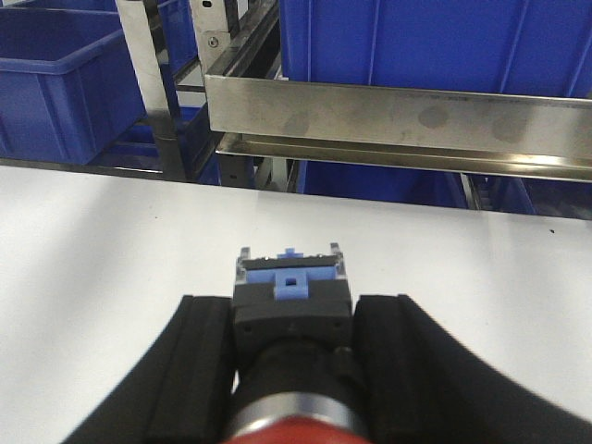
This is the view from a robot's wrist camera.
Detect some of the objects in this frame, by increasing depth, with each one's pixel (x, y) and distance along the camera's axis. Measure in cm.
1. blue plastic bin: [537, 47], 45.3 cm
2. metal shelf rack: [252, 112], 52.7 cm
3. blue plastic bin: [68, 87], 67.2 cm
4. blue plastic bin: [367, 182], 118.4 cm

